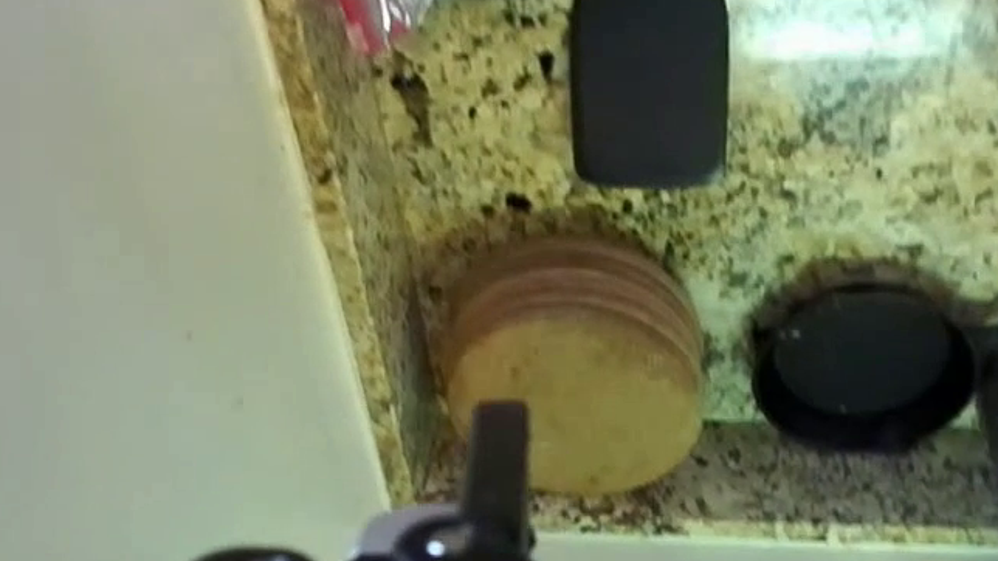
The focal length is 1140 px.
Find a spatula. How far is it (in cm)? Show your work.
Pixel: (651, 58)
Opposite edges: (574, 0), (726, 0)
Size in pixels = 726 − 574 = 152 px
Actual size ≈ 8.7 cm
Depth = focal length × actual size / size in pixels = 1140 × 8.7 / 152 = 65.2 cm
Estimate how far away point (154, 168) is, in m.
0.471
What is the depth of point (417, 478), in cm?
82.4
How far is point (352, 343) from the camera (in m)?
0.721
